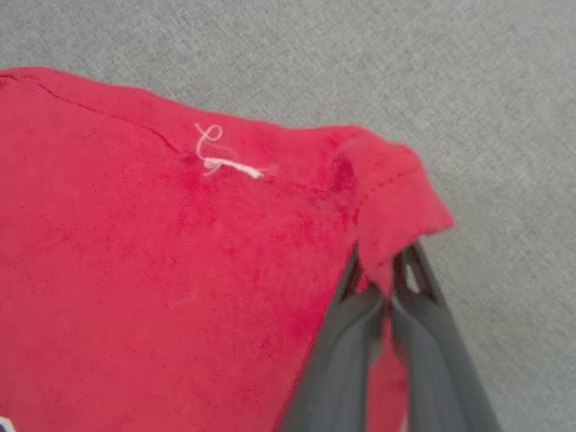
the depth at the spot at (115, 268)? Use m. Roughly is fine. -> 0.19 m
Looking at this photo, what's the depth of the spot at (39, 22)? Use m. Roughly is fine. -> 0.21 m
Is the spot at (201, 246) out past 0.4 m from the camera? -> no
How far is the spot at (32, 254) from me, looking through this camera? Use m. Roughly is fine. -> 0.19 m
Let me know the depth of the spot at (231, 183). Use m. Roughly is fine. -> 0.19 m
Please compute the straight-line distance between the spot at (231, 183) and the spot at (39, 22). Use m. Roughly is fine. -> 0.12 m
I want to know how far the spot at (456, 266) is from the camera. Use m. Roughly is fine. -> 0.19 m
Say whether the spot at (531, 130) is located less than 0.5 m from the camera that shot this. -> yes
